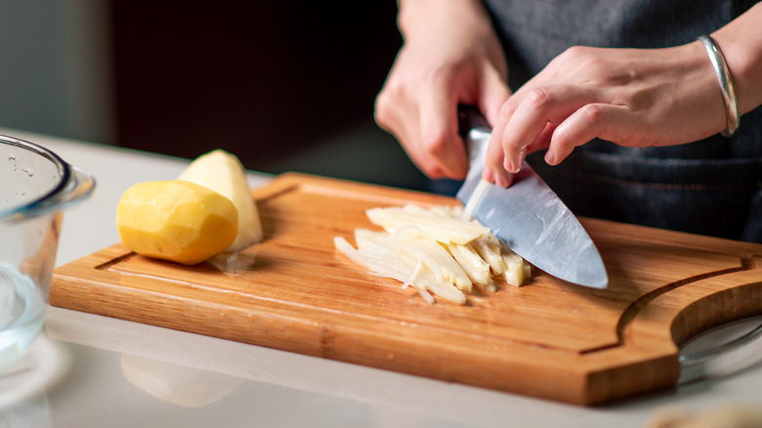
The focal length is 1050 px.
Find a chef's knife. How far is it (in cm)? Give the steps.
Position in the image: (528, 214)
Edges: (459, 112), (596, 286)
Span in the image = sqrt((596 - 459)**2 + (286 - 112)**2) = 221 px
True span ~ 15.2 cm
Distance from the camera = focal length * true span / span in the image = 1050 * 15.2 / 221 = 72.2 cm
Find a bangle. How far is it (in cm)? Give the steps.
Position in the image: (723, 84)
Edges: (709, 36), (735, 132)
Span in the image = sqrt((735 - 709)**2 + (132 - 36)**2) = 99 px
True span ~ 6.9 cm
Distance from the camera = focal length * true span / span in the image = 1050 * 6.9 / 99 = 73.2 cm
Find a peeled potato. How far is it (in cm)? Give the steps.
Position in the image: (176, 221)
Edges: (116, 215), (237, 227)
Span in the image = sqrt((237 - 116)**2 + (227 - 215)**2) = 122 px
True span ~ 7.9 cm
Distance from the camera = focal length * true span / span in the image = 1050 * 7.9 / 122 = 68.0 cm
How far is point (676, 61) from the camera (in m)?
0.725
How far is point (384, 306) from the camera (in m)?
0.651
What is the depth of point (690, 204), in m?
0.865
